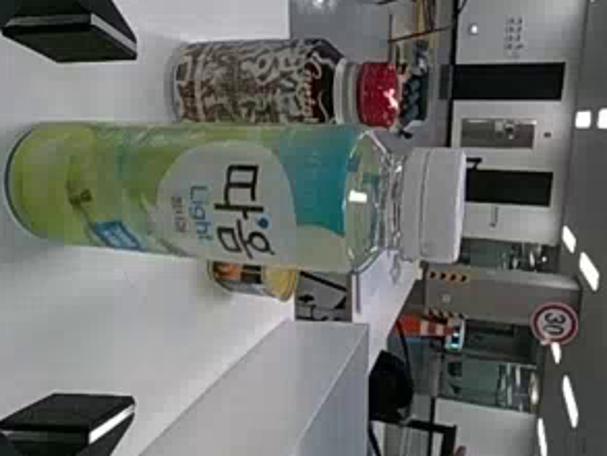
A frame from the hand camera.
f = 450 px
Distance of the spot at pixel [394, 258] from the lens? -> 153.3cm
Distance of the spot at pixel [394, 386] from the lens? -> 172.8cm
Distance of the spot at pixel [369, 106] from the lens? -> 25.3cm
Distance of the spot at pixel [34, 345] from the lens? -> 21.6cm
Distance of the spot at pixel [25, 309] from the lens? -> 21.0cm
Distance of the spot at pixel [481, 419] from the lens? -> 1014.2cm
